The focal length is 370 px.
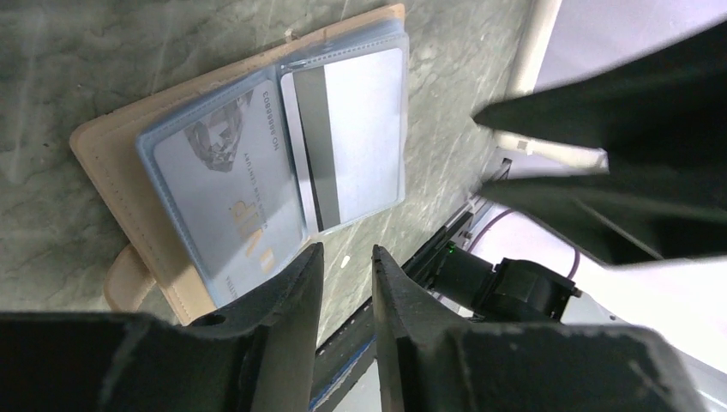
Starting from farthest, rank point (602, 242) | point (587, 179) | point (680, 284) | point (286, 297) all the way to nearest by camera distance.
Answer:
point (680, 284) → point (602, 242) → point (587, 179) → point (286, 297)

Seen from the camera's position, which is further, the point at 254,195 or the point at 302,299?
the point at 254,195

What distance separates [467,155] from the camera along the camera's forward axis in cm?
41.8

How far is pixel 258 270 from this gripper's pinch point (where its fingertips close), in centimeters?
4.5

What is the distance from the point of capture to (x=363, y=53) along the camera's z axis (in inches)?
6.21

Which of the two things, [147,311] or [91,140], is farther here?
[147,311]

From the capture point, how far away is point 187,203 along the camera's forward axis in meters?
0.121

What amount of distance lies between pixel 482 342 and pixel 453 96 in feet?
0.992

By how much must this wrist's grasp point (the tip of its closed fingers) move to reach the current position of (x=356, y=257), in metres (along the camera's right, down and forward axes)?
(0.001, 0.019, 0.128)

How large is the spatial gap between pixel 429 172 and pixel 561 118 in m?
0.182

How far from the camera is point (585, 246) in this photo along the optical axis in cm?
16.2

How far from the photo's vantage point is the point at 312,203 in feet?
0.599

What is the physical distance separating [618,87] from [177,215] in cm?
16.5

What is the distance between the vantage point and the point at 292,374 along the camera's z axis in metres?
0.085

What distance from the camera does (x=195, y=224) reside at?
126 millimetres

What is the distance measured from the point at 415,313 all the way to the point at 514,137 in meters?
0.426

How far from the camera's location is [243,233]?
0.489 ft

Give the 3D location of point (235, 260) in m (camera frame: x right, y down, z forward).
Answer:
(-0.052, 0.021, 0.150)

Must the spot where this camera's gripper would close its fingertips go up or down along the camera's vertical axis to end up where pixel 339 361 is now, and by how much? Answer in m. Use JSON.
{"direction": "down", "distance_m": 0.121}

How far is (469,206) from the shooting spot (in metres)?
0.517

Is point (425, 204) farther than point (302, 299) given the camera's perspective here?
Yes

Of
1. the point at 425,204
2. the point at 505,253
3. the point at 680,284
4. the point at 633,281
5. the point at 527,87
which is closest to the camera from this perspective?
the point at 425,204

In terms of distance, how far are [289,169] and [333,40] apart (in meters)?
0.061

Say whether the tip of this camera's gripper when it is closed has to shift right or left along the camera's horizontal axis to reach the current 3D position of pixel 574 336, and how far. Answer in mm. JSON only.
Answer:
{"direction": "right", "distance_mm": 25}

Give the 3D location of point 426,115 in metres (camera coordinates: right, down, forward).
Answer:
(0.048, -0.070, 0.279)

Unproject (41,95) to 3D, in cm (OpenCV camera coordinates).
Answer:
(-7.8, -2.7, 8.9)
